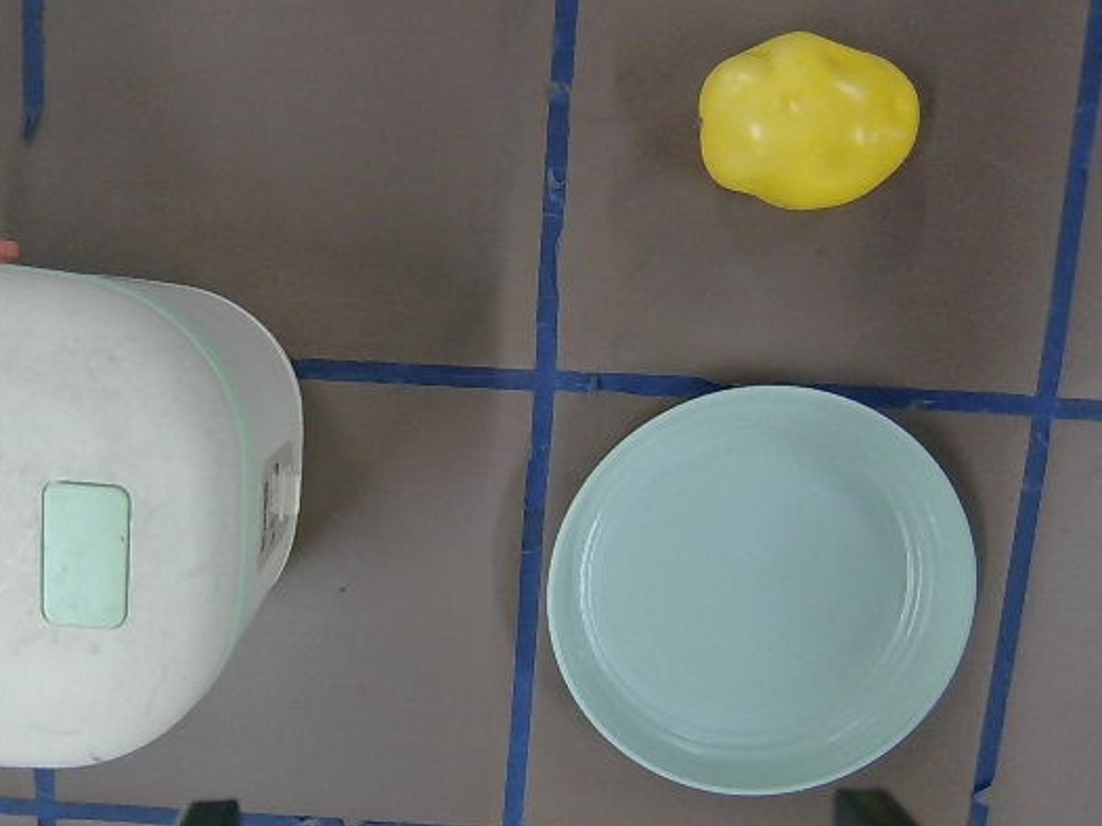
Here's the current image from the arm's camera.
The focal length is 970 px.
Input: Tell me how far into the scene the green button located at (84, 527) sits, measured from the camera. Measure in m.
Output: approx. 0.292 metres
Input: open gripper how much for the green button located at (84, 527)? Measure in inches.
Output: approx. 1.0 inches
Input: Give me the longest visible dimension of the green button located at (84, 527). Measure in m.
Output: approx. 0.044 metres
